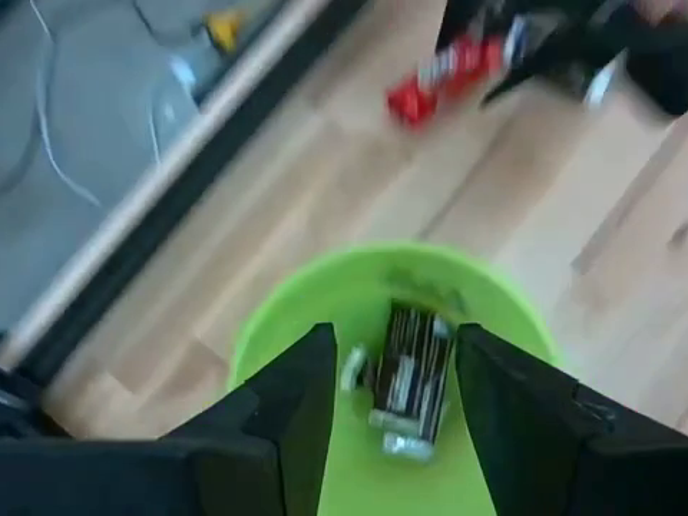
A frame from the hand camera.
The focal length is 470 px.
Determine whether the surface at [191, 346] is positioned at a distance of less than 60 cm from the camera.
yes
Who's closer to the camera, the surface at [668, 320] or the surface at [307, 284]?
surface at [307, 284]
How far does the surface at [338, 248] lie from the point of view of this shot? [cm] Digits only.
32.3
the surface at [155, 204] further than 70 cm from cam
no
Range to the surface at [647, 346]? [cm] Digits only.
30.8
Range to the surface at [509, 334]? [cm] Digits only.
22.6
